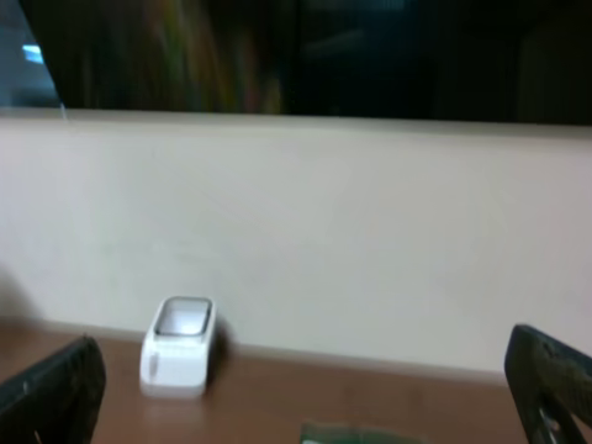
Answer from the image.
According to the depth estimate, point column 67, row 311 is 716 mm from the camera.
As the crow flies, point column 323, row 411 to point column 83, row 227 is 498 mm.
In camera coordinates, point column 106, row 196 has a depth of 675 mm.
